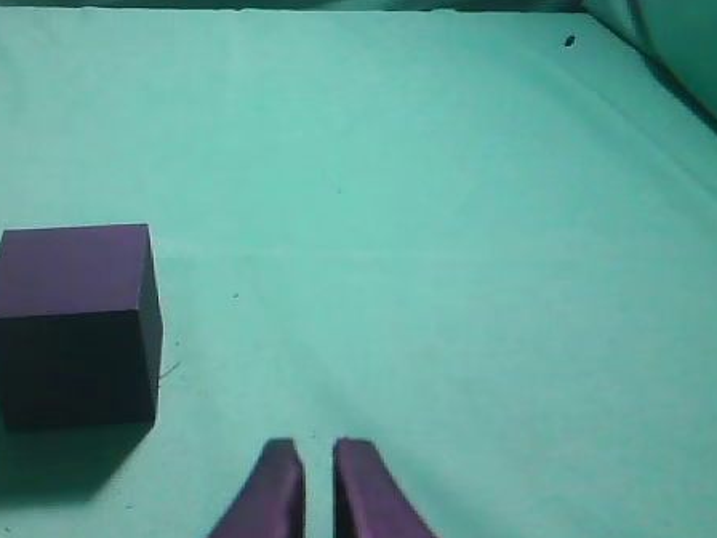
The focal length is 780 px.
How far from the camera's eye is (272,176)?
17.41 inches

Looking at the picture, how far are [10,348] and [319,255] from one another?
0.523ft

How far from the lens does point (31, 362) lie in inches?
10.64

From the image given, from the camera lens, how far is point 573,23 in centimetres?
64.0

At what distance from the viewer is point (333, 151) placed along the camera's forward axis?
467mm

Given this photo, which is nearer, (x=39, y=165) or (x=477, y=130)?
(x=39, y=165)

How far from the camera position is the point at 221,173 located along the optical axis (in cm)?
44.4

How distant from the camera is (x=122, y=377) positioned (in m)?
0.280

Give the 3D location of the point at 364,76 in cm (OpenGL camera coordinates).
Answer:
(0.4, 13.6, -55.3)

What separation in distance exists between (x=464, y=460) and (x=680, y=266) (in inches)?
6.58

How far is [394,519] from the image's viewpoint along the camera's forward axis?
0.299 feet

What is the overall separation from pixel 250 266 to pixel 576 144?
222 mm

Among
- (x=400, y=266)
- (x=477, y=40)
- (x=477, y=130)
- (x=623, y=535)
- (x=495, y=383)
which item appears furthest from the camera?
(x=477, y=40)

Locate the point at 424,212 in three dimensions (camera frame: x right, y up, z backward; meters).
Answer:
(0.035, 0.030, -0.418)

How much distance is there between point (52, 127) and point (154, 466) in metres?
0.284

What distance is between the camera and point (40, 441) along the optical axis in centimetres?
28.7

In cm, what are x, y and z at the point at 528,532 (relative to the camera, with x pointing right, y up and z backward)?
(5.6, -8.7, -26.5)

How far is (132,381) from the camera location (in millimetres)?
282

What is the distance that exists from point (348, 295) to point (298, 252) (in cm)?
4.1

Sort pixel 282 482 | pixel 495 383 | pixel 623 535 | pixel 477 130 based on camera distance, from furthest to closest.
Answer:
pixel 477 130
pixel 495 383
pixel 623 535
pixel 282 482

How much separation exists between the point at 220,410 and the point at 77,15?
462 millimetres

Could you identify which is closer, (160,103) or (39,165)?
(39,165)

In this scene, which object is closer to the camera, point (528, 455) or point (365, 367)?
point (528, 455)
